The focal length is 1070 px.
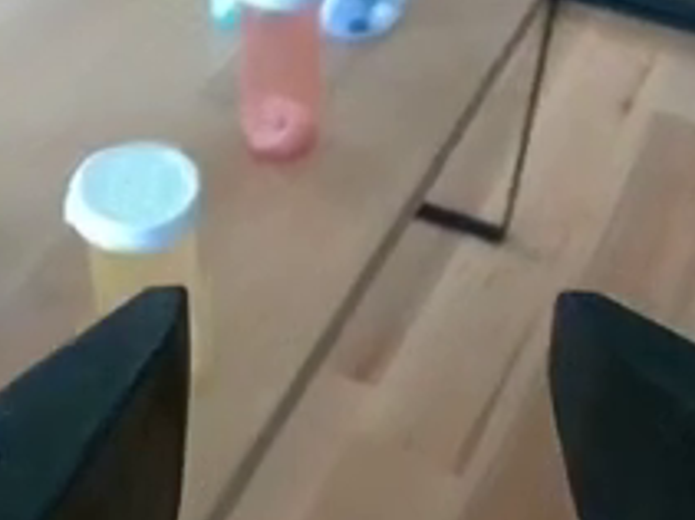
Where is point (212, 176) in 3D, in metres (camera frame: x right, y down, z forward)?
(-0.041, -0.025, 0.315)

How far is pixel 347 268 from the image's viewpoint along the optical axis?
29.1cm

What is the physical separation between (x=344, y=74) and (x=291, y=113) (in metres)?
0.047

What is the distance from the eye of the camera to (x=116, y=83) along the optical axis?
34.5 cm

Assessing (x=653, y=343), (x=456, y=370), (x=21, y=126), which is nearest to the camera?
(x=653, y=343)

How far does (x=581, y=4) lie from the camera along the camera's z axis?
0.667m

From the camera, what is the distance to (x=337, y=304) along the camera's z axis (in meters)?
0.281

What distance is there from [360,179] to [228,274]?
0.054 meters

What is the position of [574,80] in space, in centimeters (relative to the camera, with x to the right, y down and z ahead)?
(12.9, -10.4, 61.1)

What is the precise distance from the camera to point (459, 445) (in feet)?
1.418

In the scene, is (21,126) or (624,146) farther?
(624,146)

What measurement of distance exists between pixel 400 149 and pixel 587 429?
23.3cm

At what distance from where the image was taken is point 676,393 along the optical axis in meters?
0.085

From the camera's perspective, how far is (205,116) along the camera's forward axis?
0.334 m

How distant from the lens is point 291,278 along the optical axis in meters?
0.287

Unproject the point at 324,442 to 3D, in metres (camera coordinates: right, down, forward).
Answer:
(-0.010, 0.071, 0.430)

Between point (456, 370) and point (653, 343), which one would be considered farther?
point (456, 370)

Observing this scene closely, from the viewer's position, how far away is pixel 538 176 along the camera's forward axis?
1.805ft

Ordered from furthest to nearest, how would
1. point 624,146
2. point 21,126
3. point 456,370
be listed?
point 624,146
point 456,370
point 21,126

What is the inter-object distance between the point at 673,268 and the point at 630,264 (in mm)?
20

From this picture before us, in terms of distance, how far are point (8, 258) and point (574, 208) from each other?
32.0cm

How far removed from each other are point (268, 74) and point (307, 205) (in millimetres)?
39
